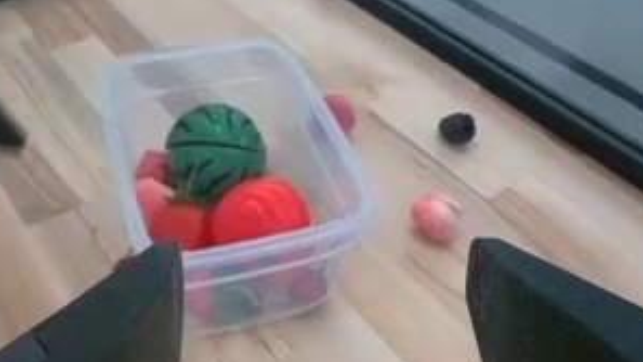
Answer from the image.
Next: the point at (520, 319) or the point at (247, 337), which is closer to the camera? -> The point at (520, 319).
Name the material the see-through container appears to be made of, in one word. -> Plastic
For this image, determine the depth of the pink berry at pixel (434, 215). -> Around 0.439 m.
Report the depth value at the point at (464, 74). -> Around 0.587 m.
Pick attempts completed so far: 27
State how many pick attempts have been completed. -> 27 pick attempts
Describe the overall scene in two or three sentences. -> A clear container holding several colorful, fruit-like objects sits on a light wooden surface. A few small round items, including a dark one and a pinkish one, lie outside it. Dark gripper fingers reach in from the bottom of the view.
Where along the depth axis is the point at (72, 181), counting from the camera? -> Around 0.462 m.
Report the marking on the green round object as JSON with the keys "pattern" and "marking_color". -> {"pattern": "stripes", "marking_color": "dark"}
